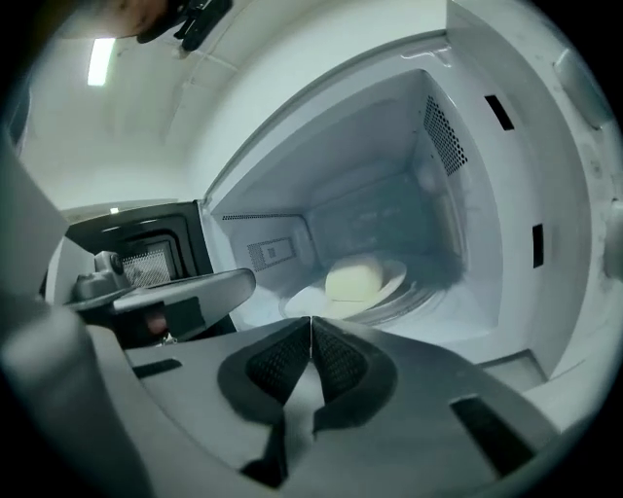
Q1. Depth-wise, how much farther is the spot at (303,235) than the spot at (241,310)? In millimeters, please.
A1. 190

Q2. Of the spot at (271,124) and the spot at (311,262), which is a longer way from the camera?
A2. spot at (311,262)

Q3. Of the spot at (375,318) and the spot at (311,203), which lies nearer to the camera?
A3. spot at (375,318)

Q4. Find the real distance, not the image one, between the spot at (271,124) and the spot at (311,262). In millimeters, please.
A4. 326

